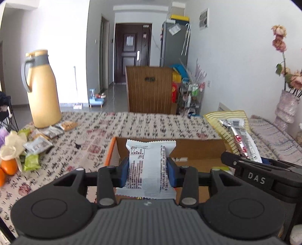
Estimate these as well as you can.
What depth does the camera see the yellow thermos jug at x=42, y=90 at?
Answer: 41.1 cm or so.
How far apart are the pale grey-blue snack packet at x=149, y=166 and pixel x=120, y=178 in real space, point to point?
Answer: Approximately 4.0 cm.
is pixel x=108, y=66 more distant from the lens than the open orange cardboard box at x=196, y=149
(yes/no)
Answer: yes
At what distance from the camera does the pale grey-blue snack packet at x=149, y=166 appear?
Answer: Looks like 12.8 cm.
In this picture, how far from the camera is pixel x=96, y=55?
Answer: I'd estimate 278.9 cm.
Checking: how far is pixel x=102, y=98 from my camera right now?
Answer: 272.8 cm, roughly.
